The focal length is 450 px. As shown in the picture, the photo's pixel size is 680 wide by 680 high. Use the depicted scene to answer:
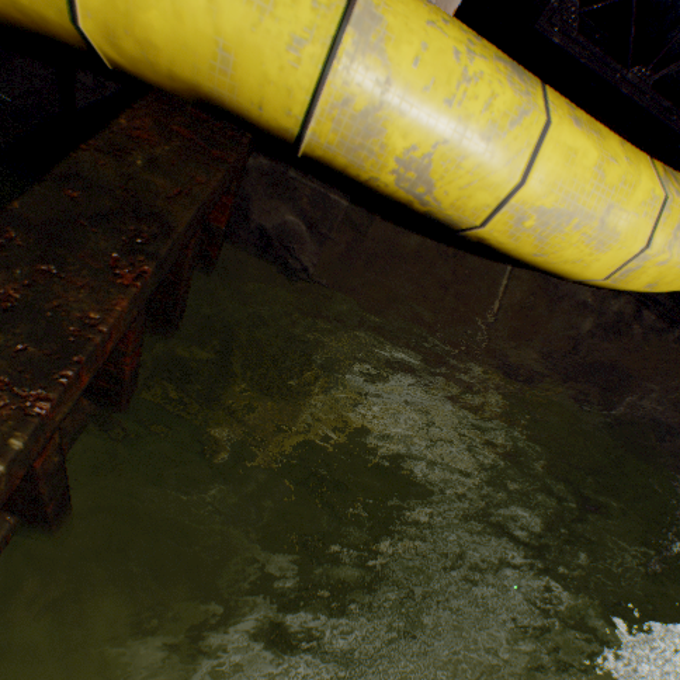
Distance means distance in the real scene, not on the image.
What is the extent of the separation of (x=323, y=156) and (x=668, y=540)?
2110 millimetres

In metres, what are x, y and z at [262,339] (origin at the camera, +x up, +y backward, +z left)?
(0.00, -1.59, 0.27)

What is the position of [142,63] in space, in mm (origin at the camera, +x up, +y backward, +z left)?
(595, -1037, 424)

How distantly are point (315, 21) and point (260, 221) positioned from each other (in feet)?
2.47

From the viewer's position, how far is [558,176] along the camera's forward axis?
1.11 metres

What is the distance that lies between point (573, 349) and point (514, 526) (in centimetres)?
95

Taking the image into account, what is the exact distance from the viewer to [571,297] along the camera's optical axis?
2135mm

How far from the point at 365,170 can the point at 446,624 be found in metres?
1.40

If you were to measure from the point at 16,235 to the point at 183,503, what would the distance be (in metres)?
0.85

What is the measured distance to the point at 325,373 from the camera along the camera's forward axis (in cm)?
162

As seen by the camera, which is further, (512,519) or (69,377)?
(512,519)

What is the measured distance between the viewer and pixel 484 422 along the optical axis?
1.78 metres

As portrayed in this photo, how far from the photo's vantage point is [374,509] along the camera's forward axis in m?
1.54

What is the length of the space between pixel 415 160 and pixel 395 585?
1.27 metres

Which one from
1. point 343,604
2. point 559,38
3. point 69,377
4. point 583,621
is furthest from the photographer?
point 559,38

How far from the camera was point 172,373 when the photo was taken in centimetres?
140

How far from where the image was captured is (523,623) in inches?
63.8

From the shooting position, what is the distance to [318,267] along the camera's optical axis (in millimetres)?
1814

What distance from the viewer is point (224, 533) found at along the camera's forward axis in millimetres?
1316

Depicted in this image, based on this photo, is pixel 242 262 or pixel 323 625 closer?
pixel 323 625

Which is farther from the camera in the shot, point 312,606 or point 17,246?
point 312,606

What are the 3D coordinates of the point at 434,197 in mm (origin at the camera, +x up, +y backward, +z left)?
(353, -1130, -239)

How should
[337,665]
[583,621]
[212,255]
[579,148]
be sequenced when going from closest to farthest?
[579,148] → [337,665] → [212,255] → [583,621]
